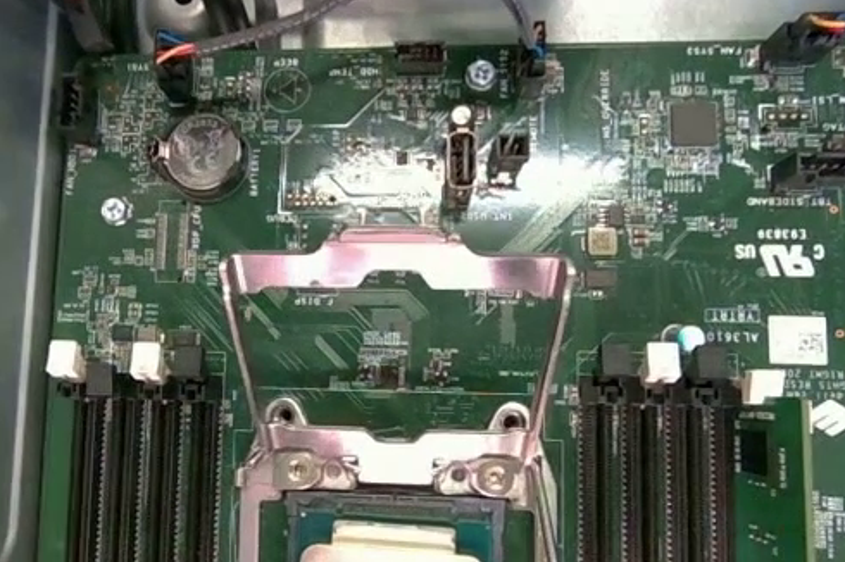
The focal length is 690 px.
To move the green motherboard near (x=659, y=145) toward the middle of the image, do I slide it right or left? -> left
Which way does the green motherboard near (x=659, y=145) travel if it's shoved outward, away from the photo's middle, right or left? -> right
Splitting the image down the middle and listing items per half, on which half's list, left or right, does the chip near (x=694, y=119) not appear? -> left
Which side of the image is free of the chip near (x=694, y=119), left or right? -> left
